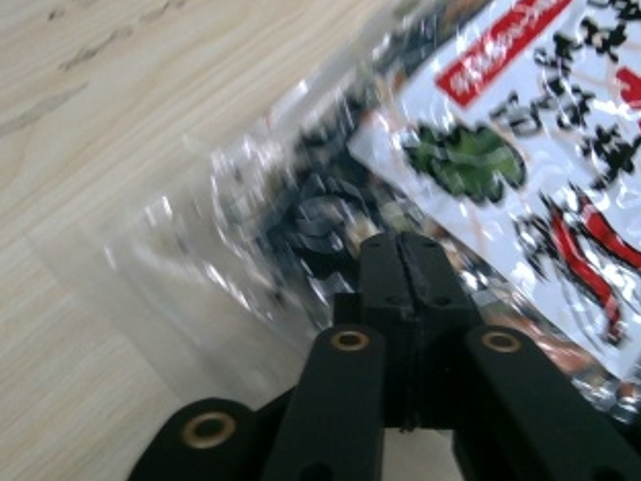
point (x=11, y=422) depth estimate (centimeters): 12.9
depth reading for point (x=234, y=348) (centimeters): 13.3
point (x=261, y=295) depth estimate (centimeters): 13.7
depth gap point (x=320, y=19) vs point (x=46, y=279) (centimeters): 2.9
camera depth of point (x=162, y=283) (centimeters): 14.0
